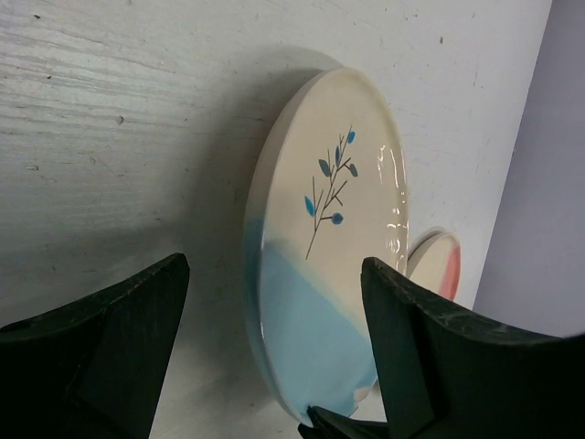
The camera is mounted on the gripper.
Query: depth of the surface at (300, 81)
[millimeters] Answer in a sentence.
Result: The distance from the camera to the surface at (300, 81) is 202 mm.
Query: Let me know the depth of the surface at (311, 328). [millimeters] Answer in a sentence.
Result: The surface at (311, 328) appears at a camera distance of 220 mm.
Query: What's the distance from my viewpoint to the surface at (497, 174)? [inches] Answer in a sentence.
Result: The surface at (497, 174) appears at a camera distance of 22.8 in.
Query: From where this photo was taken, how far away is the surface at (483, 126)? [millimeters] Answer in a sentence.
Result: The z-distance from the camera to the surface at (483, 126) is 463 mm.
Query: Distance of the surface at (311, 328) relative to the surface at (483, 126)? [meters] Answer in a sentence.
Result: distance from the surface at (483, 126) to the surface at (311, 328) is roughly 0.391 m
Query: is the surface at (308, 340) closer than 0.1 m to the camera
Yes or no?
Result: No.
